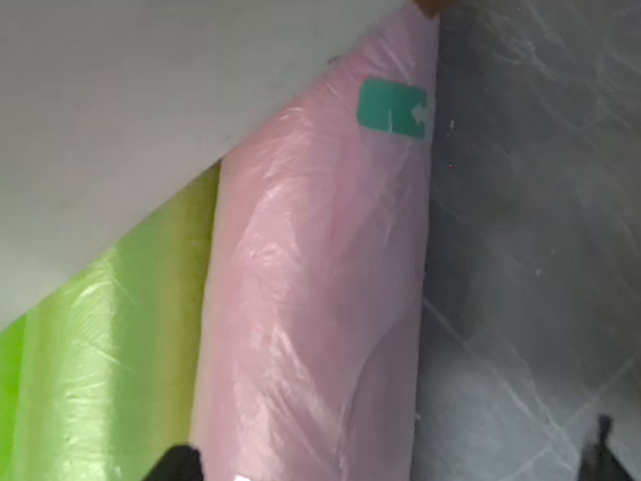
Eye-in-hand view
Find the depth of the surface at column 60, row 475. Use inches. 6.4
Find the depth of the surface at column 548, row 264. Use inches. 6.3
Find the depth of the surface at column 639, row 3. Use inches. 5.8
Find the depth of the surface at column 478, row 271. Use inches. 6.6
